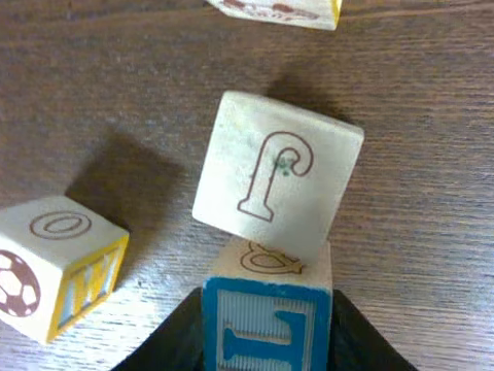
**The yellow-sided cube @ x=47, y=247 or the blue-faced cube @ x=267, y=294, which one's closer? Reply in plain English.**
From the camera's viewpoint, the closer of the blue-faced cube @ x=267, y=294 and the yellow-sided cube @ x=47, y=247 is the blue-faced cube.

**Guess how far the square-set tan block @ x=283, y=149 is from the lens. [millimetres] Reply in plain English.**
From the lens, the square-set tan block @ x=283, y=149 is about 68mm away.

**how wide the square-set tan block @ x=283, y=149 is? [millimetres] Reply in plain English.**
The breadth of the square-set tan block @ x=283, y=149 is about 30mm.

